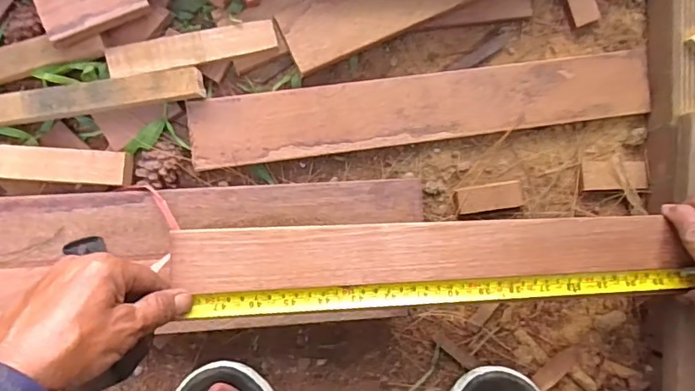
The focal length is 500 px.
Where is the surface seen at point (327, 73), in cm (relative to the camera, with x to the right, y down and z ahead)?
(-1.9, -11.8, 48.6)

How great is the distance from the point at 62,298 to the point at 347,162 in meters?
0.275

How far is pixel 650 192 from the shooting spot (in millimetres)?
499

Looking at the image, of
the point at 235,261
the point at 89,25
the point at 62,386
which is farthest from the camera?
the point at 89,25

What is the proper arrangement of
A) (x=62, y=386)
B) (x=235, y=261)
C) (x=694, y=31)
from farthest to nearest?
(x=694, y=31) > (x=235, y=261) > (x=62, y=386)

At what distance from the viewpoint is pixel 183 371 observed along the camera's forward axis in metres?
0.464

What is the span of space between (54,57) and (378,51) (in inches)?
11.70

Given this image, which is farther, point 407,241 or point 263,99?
point 263,99

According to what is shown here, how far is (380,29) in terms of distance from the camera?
46.7 centimetres

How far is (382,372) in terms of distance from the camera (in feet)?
1.575

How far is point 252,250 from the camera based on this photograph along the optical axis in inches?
14.69

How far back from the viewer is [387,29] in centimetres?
46.7

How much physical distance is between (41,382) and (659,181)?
52.6 cm

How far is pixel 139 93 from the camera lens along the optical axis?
17.54 inches

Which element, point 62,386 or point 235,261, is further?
point 235,261

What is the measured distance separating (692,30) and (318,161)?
0.382 m

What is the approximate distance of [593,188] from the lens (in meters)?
0.493

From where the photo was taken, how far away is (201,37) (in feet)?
1.510

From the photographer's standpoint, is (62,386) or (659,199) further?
(659,199)

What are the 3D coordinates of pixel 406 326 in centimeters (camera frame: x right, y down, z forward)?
(5.6, 12.5, 48.1)

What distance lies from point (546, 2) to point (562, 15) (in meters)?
0.022

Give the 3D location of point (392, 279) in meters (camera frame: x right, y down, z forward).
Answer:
(0.035, 0.065, 0.386)

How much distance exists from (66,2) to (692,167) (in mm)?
573
